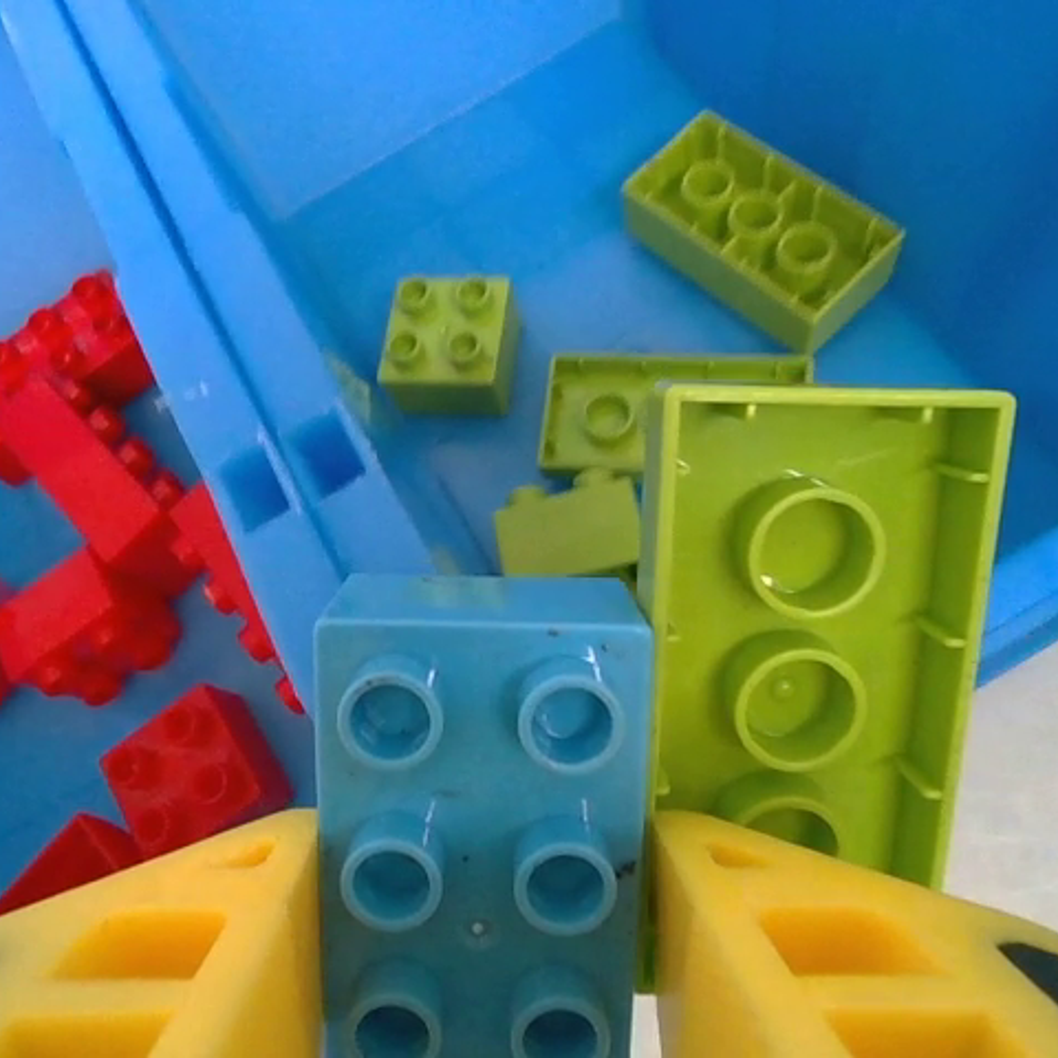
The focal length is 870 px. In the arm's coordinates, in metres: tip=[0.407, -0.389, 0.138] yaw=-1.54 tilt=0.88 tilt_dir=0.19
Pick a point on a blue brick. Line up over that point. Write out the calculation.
Blue brick: at (483, 710)
Going straight down, the gripper lands at: (490, 859)
Offset right in the image ~ 0.003 m
Offset up in the image ~ 0.012 m
Image right, in the arm's axes = (cos(yaw), sin(yaw)) = (cos(-1.54), sin(-1.54)) = (0.031, -1.000)
Image up, in the arm's axes = (-sin(yaw), cos(yaw)) = (1.000, 0.031)
Move = offset right * image right + offset up * image up = 0.003 * (0.031, -1.000) + 0.012 * (1.000, 0.031) = (0.012, -0.003) m
Goal = tip + move = (0.407, -0.389) + (0.012, -0.003) = (0.419, -0.392) m
Distance to move = sqrt(0.012**2 + (-0.003)**2) = 0.012 m
Lined up before moving (within 0.02 m)? 0.012 < 0.02, so yes
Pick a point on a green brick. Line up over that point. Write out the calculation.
Green brick: at (792, 252)
Going straight down, the gripper lands at: (490, 859)
Offset right in the image ~ 0.061 m
Offset up in the image ~ 0.143 m
Image right, in the arm's axes = (cos(yaw), sin(yaw)) = (cos(-1.54), sin(-1.54)) = (0.031, -1.000)
Image up, in the arm's axes = (-sin(yaw), cos(yaw)) = (1.000, 0.031)
Move = offset right * image right + offset up * image up = 0.061 * (0.031, -1.000) + 0.143 * (1.000, 0.031) = (0.145, -0.057) m
Goal = tip + move = (0.407, -0.389) + (0.145, -0.057) = (0.552, -0.446) m
Distance to move = sqrt(0.145**2 + (-0.057)**2) = 0.156 m
Lined up before moving (within 0.02 m)? 0.156 >= 0.02, so no
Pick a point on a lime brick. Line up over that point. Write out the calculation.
Lime brick: at (596, 402)
Going straight down, the gripper lands at: (490, 859)
Offset right in the image ~ 0.011 m
Offset up in the image ~ 0.111 m
Image right, in the arm's axes = (cos(yaw), sin(yaw)) = (cos(-1.54), sin(-1.54)) = (0.031, -1.000)
Image up, in the arm's axes = (-sin(yaw), cos(yaw)) = (1.000, 0.031)
Move = offset right * image right + offset up * image up = 0.011 * (0.031, -1.000) + 0.111 * (1.000, 0.031) = (0.111, -0.008) m
Goal = tip + move = (0.407, -0.389) + (0.111, -0.008) = (0.518, -0.397) m
Distance to move = sqrt(0.111**2 + (-0.008)**2) = 0.111 m
Lined up before moving (within 0.02 m)? 0.111 >= 0.02, so no
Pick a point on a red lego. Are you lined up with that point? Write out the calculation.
Red lego: at (195, 772)
Going straight down, the gripper lands at: (490, 859)
Offset right in the image ~ -0.084 m
Offset up in the image ~ 0.024 m
Image right, in the arm's axes = (cos(yaw), sin(yaw)) = (cos(-1.54), sin(-1.54)) = (0.031, -1.000)
Image up, in the arm's axes = (-sin(yaw), cos(yaw)) = (1.000, 0.031)
Move = offset right * image right + offset up * image up = -0.084 * (0.031, -1.000) + 0.024 * (1.000, 0.031) = (0.021, 0.085) m
Goal = tip + move = (0.407, -0.389) + (0.021, 0.085) = (0.428, -0.304) m
Distance to move = sqrt(0.021**2 + 0.085**2) = 0.088 m
Lined up (within 0.02 m)? 0.088 >= 0.02, so no
